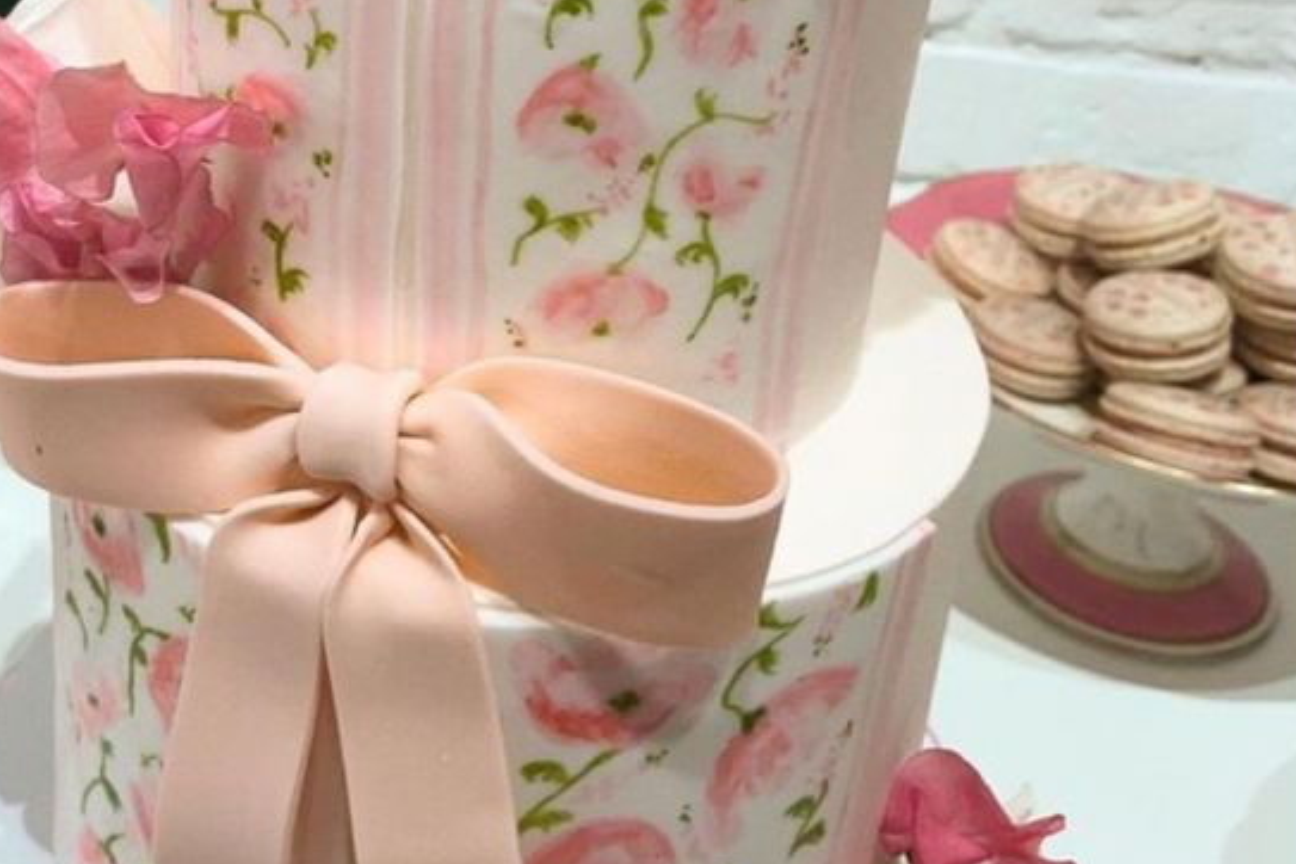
Taking its longest dimension, the macaron seen at column 1177, row 430 measures about 5 cm.
In this image, the depth of the macaron seen at column 1177, row 430 is roughly 84 cm.
The z-distance from the camera to the cake bottom tier seen at column 607, row 812 is 62 cm.
